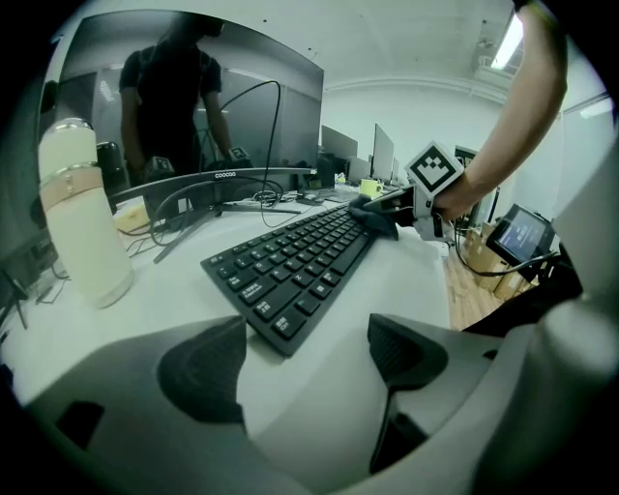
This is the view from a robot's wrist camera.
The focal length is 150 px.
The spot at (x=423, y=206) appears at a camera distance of 194 millimetres.
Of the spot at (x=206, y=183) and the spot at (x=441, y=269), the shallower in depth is the spot at (x=441, y=269).
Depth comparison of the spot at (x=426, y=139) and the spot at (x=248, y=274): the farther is the spot at (x=426, y=139).
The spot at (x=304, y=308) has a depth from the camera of 111 millimetres.
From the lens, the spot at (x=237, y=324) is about 67 millimetres away.
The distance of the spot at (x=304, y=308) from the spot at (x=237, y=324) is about 55 millimetres.
